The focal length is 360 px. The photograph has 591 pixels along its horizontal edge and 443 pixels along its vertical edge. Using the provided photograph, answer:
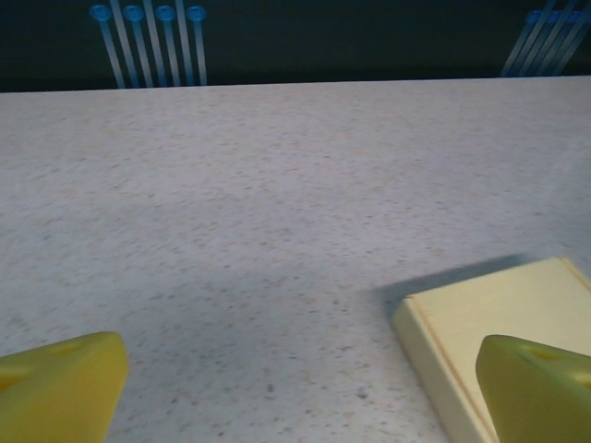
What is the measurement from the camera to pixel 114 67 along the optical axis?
47.4cm

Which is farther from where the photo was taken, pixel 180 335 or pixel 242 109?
pixel 242 109

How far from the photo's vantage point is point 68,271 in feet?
0.960

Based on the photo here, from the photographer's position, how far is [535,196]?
404mm

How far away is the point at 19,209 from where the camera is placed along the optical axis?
1.082 ft

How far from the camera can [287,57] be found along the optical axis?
0.518 m

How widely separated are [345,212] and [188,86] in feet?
1.029

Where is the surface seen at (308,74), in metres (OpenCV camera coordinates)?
(0.020, -0.222, 0.543)

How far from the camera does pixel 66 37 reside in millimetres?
436

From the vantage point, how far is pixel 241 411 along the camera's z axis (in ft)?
0.778

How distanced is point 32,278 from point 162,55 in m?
0.329

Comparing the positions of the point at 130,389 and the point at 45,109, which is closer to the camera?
the point at 130,389

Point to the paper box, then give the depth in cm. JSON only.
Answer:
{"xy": [503, 315], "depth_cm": 25.2}

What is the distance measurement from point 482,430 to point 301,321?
0.445 feet

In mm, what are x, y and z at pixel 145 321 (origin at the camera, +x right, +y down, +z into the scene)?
(-114, 76, 272)

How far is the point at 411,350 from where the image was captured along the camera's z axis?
26.2 cm

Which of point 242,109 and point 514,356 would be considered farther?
point 242,109

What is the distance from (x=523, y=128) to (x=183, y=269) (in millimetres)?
484
